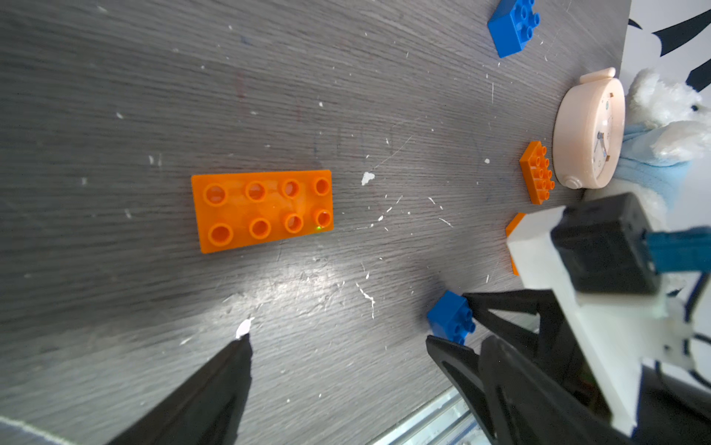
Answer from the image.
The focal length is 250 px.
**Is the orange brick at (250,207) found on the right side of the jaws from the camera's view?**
No.

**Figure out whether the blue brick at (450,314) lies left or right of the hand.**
right

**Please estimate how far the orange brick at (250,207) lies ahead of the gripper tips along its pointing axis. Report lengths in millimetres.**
41

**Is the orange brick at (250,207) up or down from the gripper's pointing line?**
up

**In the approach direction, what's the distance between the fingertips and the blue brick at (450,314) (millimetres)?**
84

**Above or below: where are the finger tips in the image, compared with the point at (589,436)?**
Above.

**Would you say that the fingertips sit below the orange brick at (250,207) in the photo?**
Yes.

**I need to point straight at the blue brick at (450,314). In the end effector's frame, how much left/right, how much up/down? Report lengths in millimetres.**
right: 74 / down: 71

